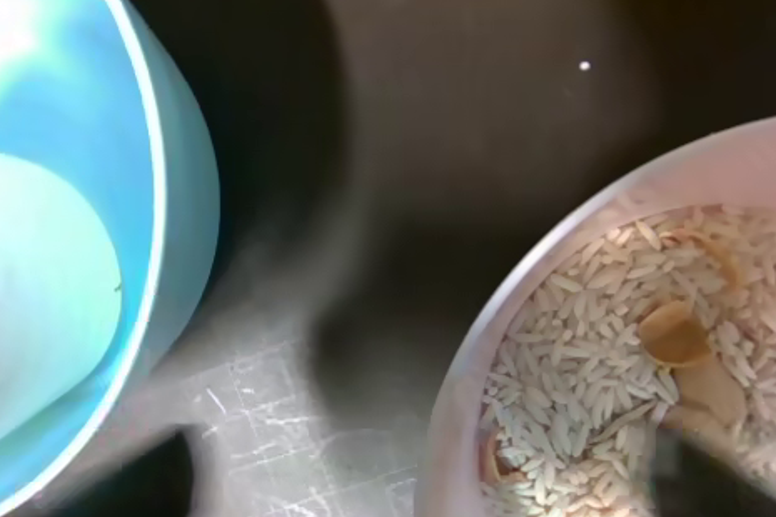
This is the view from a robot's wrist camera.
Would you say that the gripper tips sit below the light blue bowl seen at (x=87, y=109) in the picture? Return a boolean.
True
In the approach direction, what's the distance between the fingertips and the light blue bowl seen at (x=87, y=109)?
5.8 cm
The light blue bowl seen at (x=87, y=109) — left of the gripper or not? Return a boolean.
True
